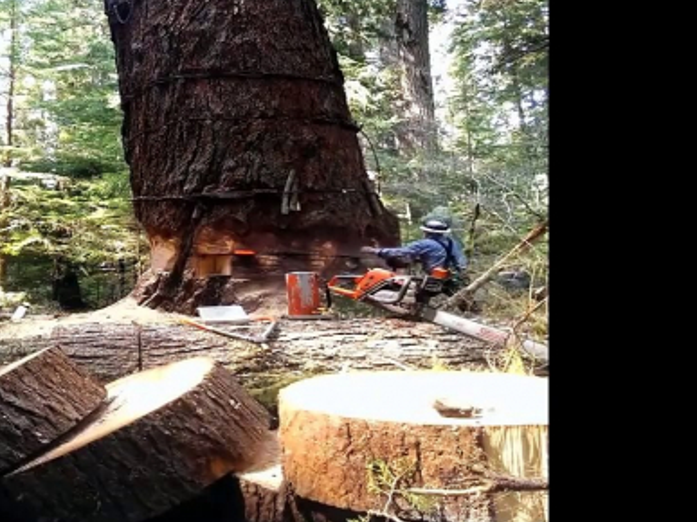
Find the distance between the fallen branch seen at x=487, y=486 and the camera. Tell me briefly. Estimated at 3.76 meters.
